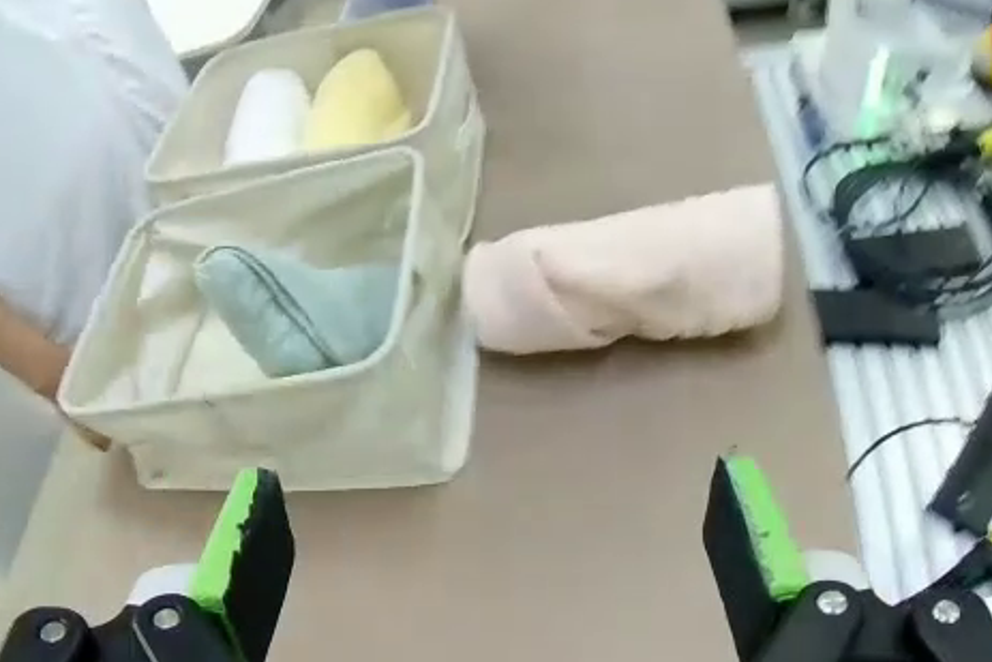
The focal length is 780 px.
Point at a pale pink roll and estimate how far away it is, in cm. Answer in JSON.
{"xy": [633, 268], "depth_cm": 53.5}
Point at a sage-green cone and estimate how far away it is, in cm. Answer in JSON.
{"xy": [298, 305], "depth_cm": 48.2}
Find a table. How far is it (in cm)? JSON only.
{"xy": [652, 478], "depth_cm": 50.8}
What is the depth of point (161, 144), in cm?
70.1
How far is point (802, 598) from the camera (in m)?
0.09
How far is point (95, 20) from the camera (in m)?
0.70
